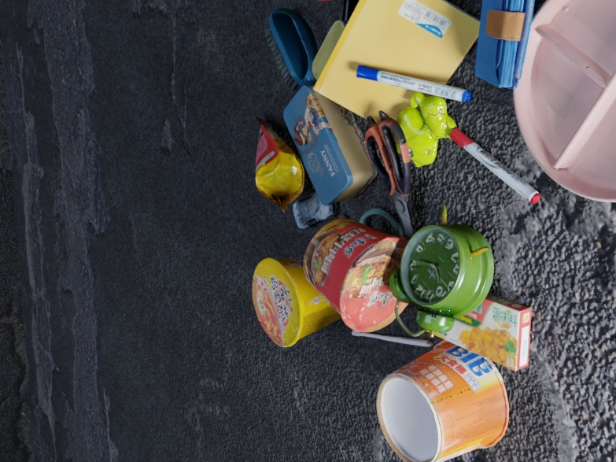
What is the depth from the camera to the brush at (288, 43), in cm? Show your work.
Edge pixels: (279, 8), (309, 87)
Real size parallel to the image plane ~ 12.8 cm
Size in the image = sqrt((309 - 279)**2 + (87 - 8)**2) = 85 px
Focal length ~ 720 px
Depth = focal length * real size / size in the image = 720 * 12.8 / 85 = 108.4 cm
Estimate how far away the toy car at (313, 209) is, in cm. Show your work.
Edge pixels: (295, 222), (333, 205)
Real size parallel to the image plane ~ 6.5 cm
Size in the image = sqrt((333 - 295)**2 + (222 - 205)**2) = 42 px
Depth = focal length * real size / size in the image = 720 * 6.5 / 42 = 111.4 cm
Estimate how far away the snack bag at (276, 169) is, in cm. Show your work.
Edge pixels: (257, 118), (285, 209)
Real size parallel to the image plane ~ 15.3 cm
Size in the image = sqrt((285 - 257)**2 + (209 - 118)**2) = 95 px
Depth = focal length * real size / size in the image = 720 * 15.3 / 95 = 116.0 cm
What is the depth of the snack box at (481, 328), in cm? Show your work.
Edge pixels: (417, 312), (529, 352)
Real size parallel to the image plane ~ 15.0 cm
Size in the image = sqrt((529 - 417)**2 + (352 - 312)**2) = 119 px
Depth = focal length * real size / size in the image = 720 * 15.0 / 119 = 90.8 cm
